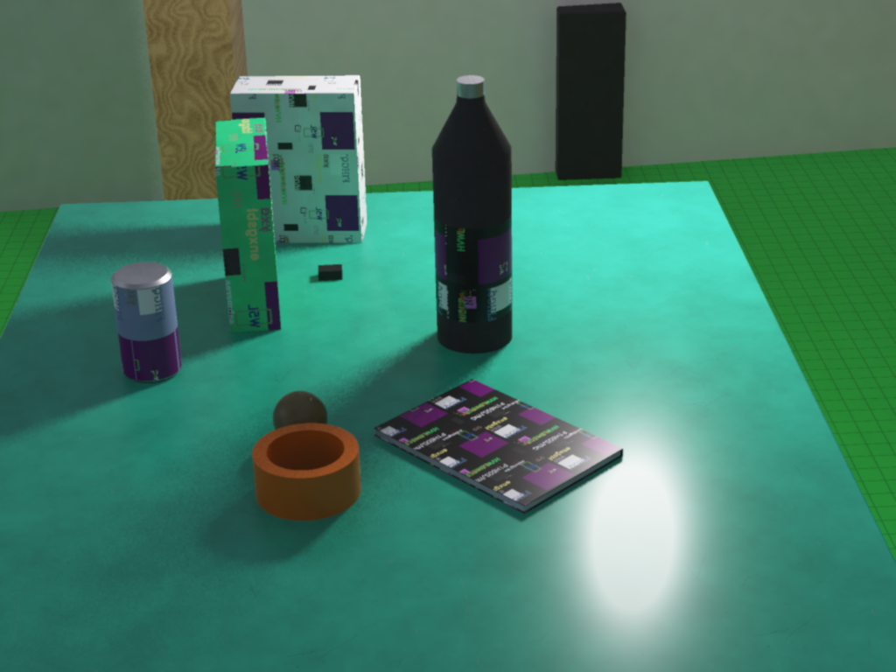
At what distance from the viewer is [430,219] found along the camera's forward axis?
2.203 meters

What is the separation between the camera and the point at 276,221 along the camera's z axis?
2128mm

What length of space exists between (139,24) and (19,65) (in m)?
0.339

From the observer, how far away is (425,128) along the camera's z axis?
4573mm

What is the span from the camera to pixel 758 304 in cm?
194.6

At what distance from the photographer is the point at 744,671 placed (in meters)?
1.338

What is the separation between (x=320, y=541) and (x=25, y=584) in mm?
270

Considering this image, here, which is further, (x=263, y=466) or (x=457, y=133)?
(x=457, y=133)

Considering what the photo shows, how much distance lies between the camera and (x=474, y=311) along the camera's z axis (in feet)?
5.992

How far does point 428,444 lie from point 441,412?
6.7cm

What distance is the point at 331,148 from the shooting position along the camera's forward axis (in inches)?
81.80

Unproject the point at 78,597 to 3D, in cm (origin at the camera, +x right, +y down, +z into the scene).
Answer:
(-33.1, 23.4, 145.1)

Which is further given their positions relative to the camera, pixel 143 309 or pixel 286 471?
pixel 143 309

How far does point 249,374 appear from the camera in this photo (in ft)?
5.963

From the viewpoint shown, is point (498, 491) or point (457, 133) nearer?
point (498, 491)

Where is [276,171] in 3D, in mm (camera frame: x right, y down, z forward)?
(-221, -213, 2096)

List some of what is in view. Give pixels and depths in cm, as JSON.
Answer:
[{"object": "can", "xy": [146, 322], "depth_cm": 176.7}, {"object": "ball", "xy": [299, 409], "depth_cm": 164.4}]

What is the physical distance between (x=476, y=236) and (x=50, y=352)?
1.697ft
